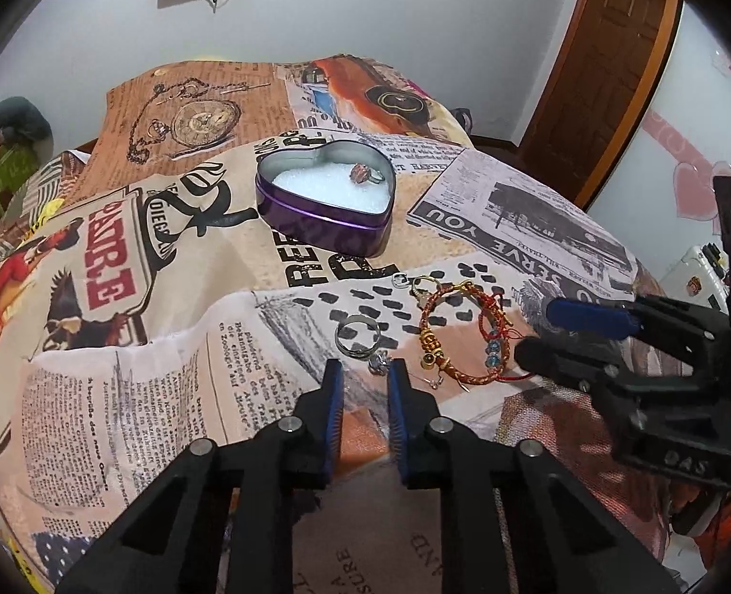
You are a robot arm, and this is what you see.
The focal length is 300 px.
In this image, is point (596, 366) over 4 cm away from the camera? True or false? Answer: true
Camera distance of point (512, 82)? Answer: Close to 137.6 cm.
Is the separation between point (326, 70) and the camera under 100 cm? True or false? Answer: true
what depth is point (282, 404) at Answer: Approximately 11.0 cm.
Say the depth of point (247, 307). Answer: 13.7 cm or so.
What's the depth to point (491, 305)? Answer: It's about 16.4 cm away.
